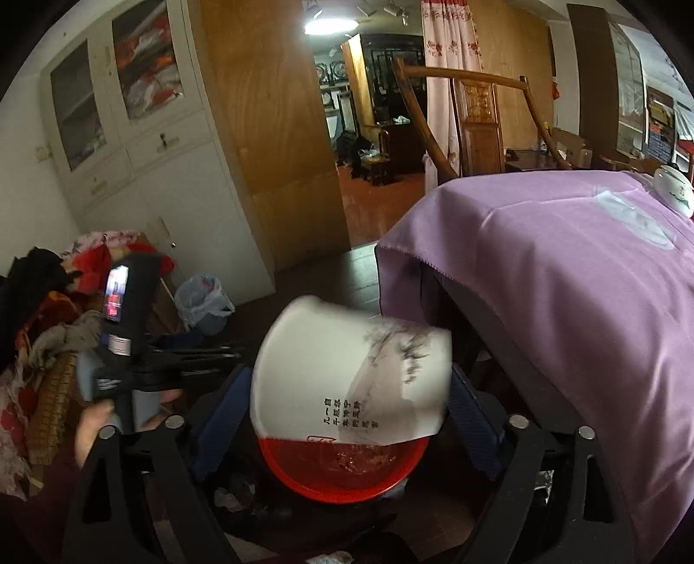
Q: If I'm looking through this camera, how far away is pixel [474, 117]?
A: 64.1 cm
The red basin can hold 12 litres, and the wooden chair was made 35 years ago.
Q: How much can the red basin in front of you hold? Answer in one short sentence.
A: The red basin can hold 12 litres.
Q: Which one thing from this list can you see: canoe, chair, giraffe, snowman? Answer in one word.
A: Chair
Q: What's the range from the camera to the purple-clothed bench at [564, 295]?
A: 13.6 cm
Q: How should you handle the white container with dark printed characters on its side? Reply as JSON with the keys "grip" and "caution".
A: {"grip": "hold it steadily from both sides with even, gentle pressure", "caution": "move slowly and avoid squeezing hard enough to dent or crack it"}
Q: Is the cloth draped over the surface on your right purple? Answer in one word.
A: Yes
